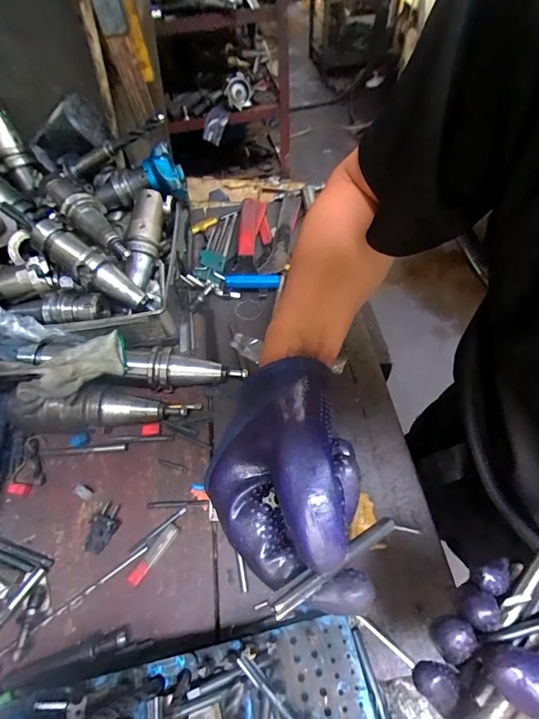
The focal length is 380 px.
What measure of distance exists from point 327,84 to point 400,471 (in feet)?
8.71

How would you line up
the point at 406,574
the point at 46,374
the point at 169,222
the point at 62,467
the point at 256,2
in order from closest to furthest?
the point at 406,574 → the point at 46,374 → the point at 62,467 → the point at 169,222 → the point at 256,2

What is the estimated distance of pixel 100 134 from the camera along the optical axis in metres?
0.68

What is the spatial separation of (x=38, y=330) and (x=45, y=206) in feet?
0.60

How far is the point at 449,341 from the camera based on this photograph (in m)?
1.50

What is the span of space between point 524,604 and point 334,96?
110.17 inches

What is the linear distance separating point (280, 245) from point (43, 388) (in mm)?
431

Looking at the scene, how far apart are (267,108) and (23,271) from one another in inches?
48.11

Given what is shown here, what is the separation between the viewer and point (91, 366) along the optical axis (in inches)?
17.94

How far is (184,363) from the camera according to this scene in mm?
505

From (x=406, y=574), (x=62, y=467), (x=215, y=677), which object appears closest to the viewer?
(x=215, y=677)

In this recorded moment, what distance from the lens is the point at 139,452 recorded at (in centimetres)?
48.5

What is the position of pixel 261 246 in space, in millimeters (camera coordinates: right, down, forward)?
(-14, -202, 681)

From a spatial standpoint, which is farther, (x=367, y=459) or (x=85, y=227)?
(x=85, y=227)

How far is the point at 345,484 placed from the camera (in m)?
0.20

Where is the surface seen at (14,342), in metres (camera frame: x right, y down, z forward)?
(-0.337, -0.022, 0.505)

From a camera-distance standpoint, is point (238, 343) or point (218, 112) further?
point (218, 112)

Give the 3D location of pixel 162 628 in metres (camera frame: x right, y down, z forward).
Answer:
(-0.105, 0.264, 0.374)

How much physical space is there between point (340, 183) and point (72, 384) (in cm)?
36.7

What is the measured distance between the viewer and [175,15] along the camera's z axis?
1062mm

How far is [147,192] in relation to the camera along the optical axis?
0.58 m

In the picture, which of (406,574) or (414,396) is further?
(414,396)

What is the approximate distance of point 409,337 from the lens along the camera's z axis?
1478 mm
